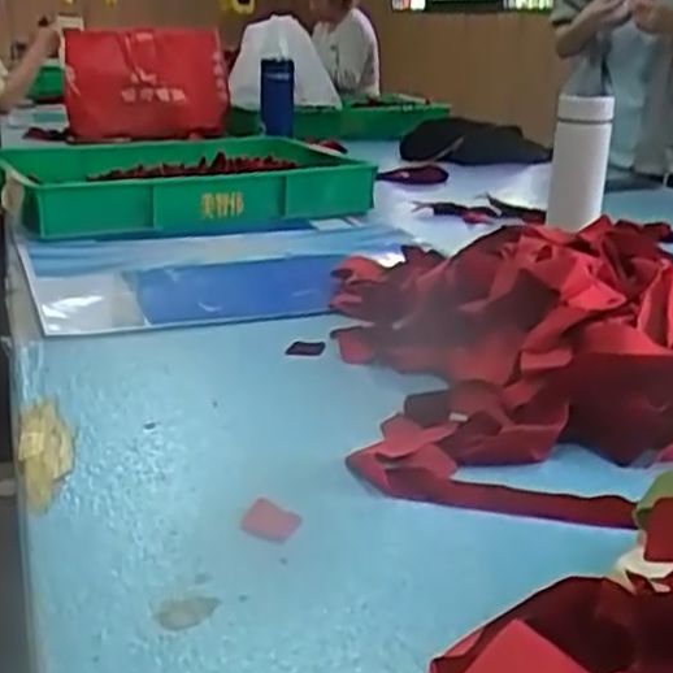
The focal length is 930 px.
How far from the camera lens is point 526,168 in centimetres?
197.5

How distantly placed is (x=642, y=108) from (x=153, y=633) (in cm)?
166.0

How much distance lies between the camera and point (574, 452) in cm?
69.5

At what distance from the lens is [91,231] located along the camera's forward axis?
1333 mm

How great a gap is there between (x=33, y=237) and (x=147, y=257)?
0.245 m

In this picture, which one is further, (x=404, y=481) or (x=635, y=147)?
(x=635, y=147)

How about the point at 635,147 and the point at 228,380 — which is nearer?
the point at 228,380

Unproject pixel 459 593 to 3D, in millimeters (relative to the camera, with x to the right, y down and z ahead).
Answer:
(69, 145, 525)

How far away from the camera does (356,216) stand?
58.23 inches

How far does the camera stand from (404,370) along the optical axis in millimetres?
852

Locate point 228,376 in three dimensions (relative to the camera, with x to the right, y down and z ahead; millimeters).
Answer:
(-96, 35, 819)

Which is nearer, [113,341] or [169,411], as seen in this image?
[169,411]

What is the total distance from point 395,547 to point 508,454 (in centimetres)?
15.3

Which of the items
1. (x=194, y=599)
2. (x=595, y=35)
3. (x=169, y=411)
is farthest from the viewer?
(x=595, y=35)

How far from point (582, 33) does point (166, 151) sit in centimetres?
85.8

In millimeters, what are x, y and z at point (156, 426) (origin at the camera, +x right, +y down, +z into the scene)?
(-142, 71, 727)

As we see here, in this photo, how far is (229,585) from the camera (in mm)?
520

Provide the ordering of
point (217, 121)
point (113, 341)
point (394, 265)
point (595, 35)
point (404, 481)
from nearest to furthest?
1. point (404, 481)
2. point (113, 341)
3. point (394, 265)
4. point (595, 35)
5. point (217, 121)

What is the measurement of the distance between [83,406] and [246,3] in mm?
1633

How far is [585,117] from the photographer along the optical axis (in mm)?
1080

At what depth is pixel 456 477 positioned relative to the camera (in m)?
0.664

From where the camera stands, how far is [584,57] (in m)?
1.914

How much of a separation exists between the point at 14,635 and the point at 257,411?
4.786 ft
